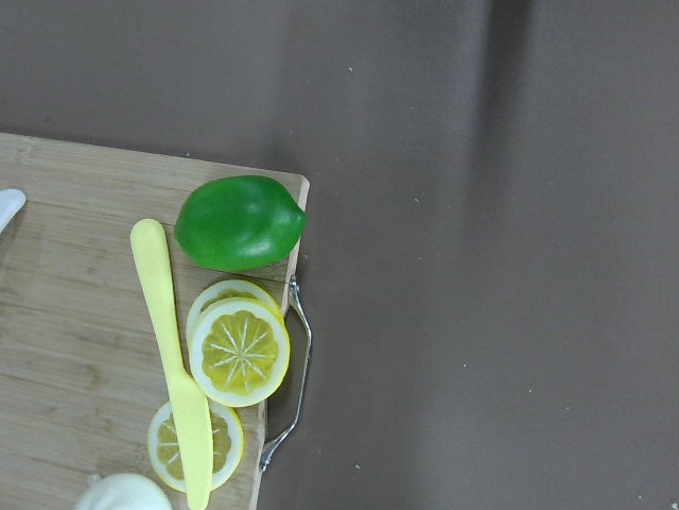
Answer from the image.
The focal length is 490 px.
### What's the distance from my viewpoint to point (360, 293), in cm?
30.1 cm or so.

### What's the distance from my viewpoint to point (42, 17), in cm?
33.9 cm or so.

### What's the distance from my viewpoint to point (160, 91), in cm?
32.4 cm or so.

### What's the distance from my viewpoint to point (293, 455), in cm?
30.2 cm or so.

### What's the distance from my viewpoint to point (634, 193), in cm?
28.3 cm or so.

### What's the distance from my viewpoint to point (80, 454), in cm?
30.3 cm or so.

